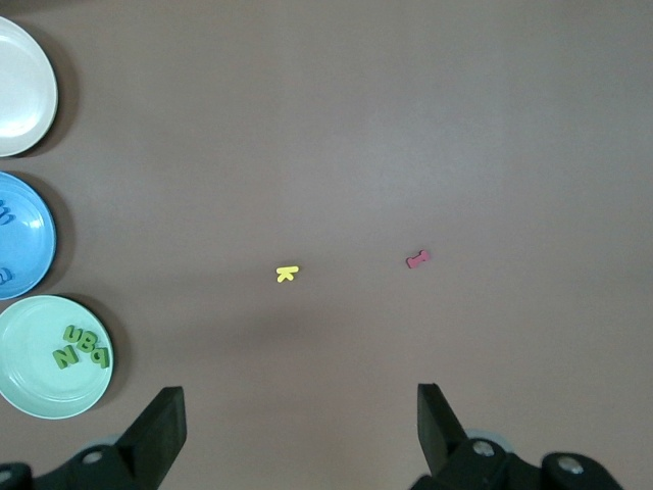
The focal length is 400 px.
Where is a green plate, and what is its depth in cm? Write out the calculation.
Location: (32, 394)
Opposite edges: (57, 295), (57, 419)
Apparent size = 419 - 295 = 124 px
True size ≈ 19.9 cm
Depth = focal length · true size / apparent size = 400 · 19.9 / 124 = 64.2 cm
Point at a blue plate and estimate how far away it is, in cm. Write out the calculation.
Location: (26, 239)
Opposite edges: (28, 185), (28, 292)
Apparent size = 292 - 185 = 107 px
True size ≈ 16.2 cm
Depth = focal length · true size / apparent size = 400 · 16.2 / 107 = 60.6 cm
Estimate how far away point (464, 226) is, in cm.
59.1
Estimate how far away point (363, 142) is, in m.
0.58
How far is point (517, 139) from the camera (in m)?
0.58
